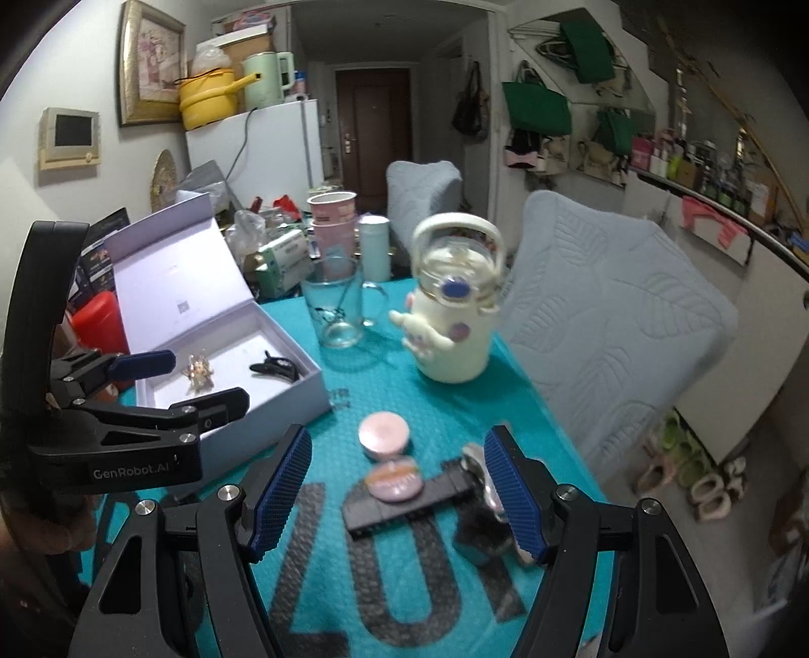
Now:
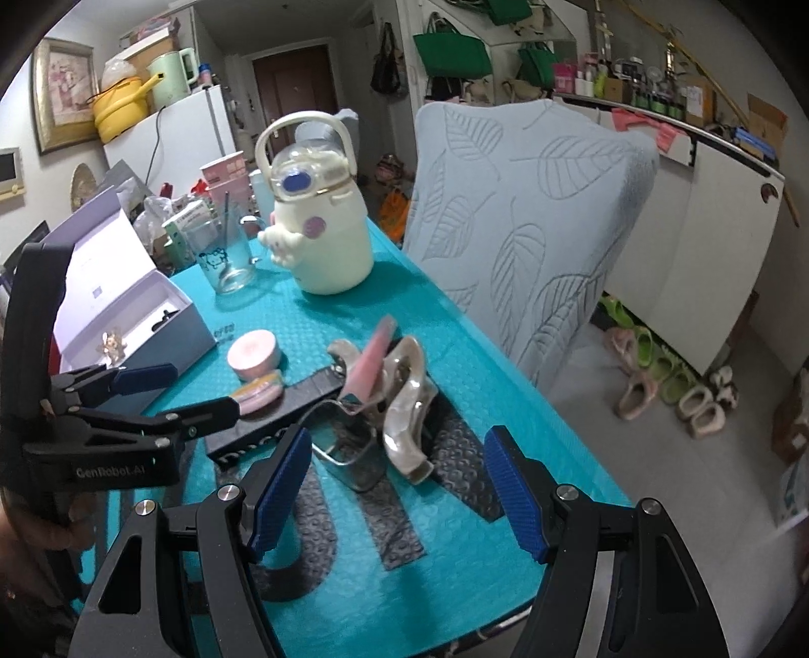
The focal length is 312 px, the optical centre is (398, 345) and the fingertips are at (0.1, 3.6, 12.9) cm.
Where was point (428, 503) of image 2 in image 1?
[529, 578]
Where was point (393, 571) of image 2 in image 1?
[500, 626]
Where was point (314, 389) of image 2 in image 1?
[451, 485]
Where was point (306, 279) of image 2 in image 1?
[432, 368]
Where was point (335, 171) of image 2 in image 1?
[487, 284]
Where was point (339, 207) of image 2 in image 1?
[483, 318]
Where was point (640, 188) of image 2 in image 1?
[716, 356]
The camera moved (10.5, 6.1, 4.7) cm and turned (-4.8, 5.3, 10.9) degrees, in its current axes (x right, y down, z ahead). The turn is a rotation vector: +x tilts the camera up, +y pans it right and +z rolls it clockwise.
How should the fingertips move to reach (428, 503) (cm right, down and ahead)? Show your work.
Match in image 1: (529, 578)
Lens distortion: too large to triangulate
Estimated depth ≈ 16.5 cm
Right of the camera ≈ 1.8 cm
Down from the camera ≈ 9.2 cm
From the fingertips = (right, down, depth) - fingertips = (1.8, 9.2, 16.5) - (0.1, 3.6, 12.9) = (1.7, 5.6, 3.6) cm
Between the fingers? no
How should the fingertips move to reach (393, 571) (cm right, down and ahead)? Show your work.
Match in image 1: (500, 626)
Lens distortion: too large to triangulate
Estimated depth ≈ 13.8 cm
Right of the camera ≈ -0.3 cm
Down from the camera ≈ 12.3 cm
From the fingertips = (right, down, depth) - fingertips = (-0.3, 12.3, 13.8) - (0.1, 3.6, 12.9) = (-0.4, 8.7, 0.9) cm
Between the fingers? no
